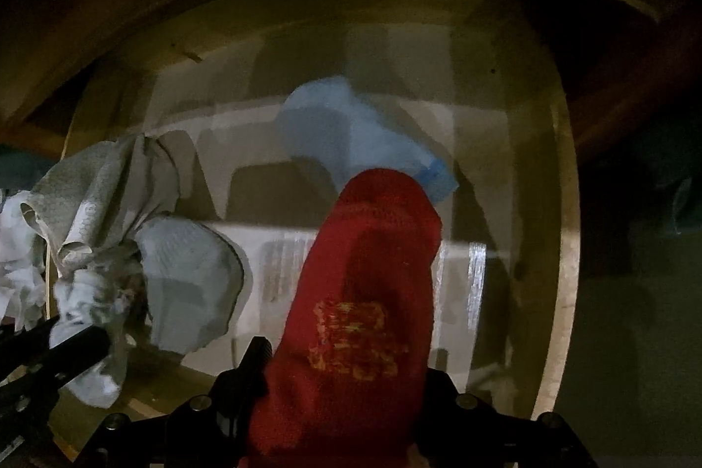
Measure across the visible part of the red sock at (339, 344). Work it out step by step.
True size: about 4.5 cm
Edges: (282, 337), (427, 356)
Apparent size = sqrt((427 - 282)^2 + (356 - 337)^2) = 146 px
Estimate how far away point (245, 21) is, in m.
0.18
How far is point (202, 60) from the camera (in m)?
0.22
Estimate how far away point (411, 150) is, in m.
0.14
